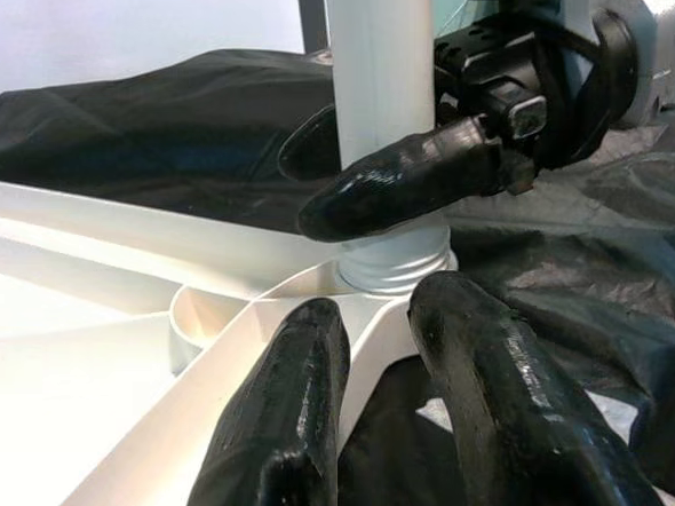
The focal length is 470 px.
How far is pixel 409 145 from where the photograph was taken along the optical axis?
14.4 centimetres

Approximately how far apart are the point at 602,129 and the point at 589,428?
0.13 metres

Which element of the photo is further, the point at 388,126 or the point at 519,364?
the point at 388,126

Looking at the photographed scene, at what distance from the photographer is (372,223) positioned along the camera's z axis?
144mm

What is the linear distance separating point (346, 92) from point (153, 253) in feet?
0.49

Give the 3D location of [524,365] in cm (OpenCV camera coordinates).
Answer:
(2.6, 1.6, 6.5)

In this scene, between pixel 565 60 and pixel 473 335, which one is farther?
pixel 565 60

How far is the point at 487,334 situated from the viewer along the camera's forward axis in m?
0.07

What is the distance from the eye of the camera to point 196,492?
0.06m

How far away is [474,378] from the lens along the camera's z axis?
6.8 cm

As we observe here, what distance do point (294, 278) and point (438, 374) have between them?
0.10 m

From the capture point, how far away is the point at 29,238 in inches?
10.96

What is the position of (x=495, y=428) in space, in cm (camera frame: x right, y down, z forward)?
(2.1, 2.3, 6.1)

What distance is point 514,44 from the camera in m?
0.15

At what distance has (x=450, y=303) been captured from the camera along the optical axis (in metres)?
0.09

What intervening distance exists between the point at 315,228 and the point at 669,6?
13.7 centimetres

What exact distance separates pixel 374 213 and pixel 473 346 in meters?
0.08

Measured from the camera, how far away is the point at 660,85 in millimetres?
161

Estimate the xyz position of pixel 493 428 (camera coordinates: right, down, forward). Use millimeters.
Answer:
(21, 23, 62)

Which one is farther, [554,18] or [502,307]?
[554,18]
